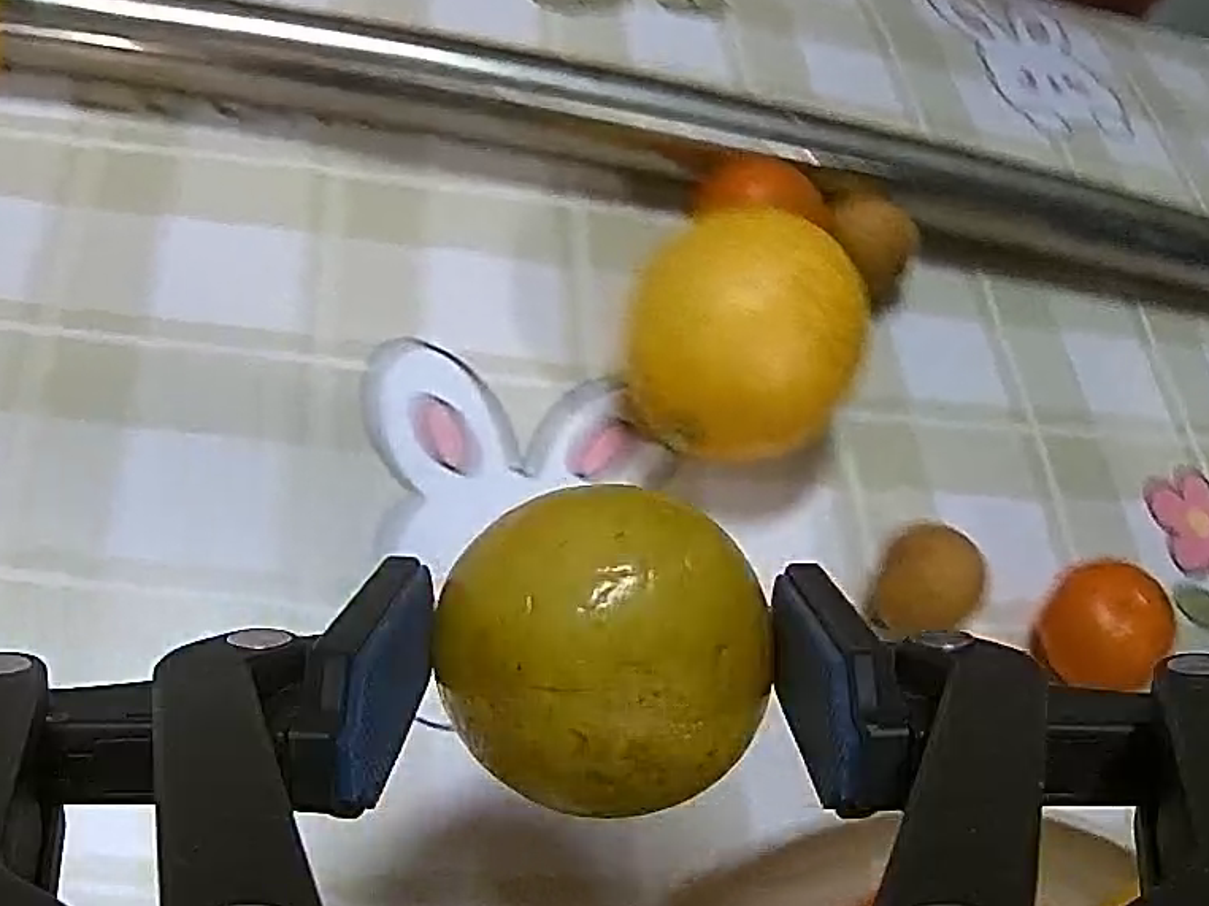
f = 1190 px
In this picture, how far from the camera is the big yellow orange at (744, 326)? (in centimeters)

around 25.3 centimeters

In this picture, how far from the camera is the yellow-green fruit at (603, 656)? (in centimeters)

around 12.9 centimeters

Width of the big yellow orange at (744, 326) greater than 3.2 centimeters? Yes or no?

yes

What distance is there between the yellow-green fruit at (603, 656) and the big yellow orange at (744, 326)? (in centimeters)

around 13.3 centimeters

